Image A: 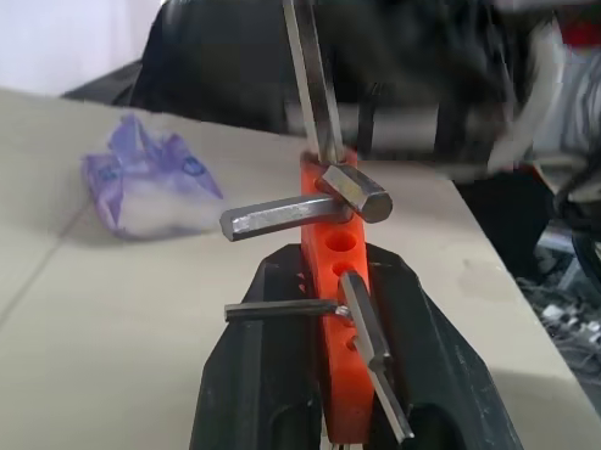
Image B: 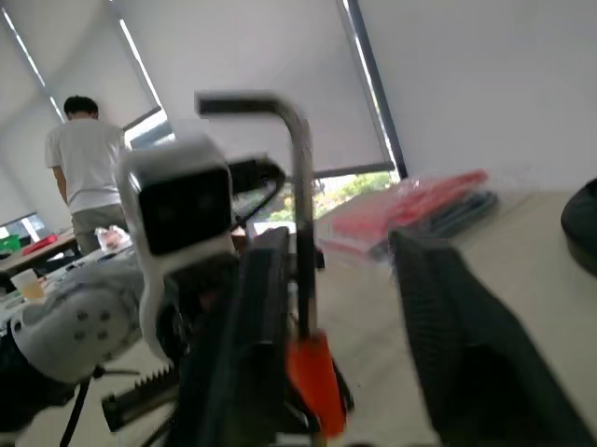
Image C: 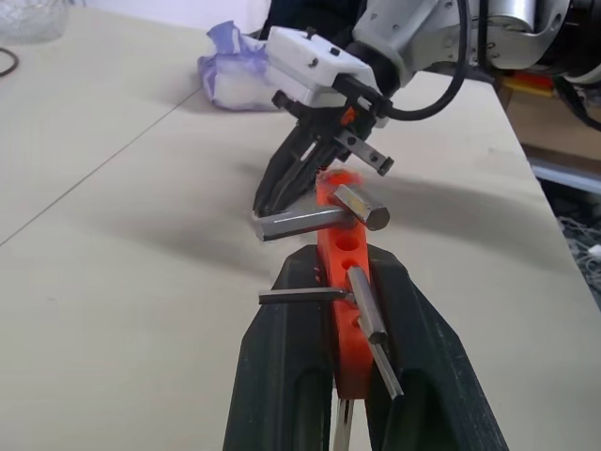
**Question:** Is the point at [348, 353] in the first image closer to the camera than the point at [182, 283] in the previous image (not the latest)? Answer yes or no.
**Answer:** yes

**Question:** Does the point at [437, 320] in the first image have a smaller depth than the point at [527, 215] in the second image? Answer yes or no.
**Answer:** yes

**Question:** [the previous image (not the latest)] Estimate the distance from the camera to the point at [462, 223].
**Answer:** 560 mm

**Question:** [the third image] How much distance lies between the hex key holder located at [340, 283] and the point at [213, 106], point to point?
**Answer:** 379 mm

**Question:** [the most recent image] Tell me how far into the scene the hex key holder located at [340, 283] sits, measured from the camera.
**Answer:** 73 mm

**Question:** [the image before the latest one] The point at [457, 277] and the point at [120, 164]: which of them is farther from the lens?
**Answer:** the point at [120, 164]

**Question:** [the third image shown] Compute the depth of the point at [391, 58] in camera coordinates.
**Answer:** 252 mm

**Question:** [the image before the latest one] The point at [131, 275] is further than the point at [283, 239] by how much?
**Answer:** 141 mm

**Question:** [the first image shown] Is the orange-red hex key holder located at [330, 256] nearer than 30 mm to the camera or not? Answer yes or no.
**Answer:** no

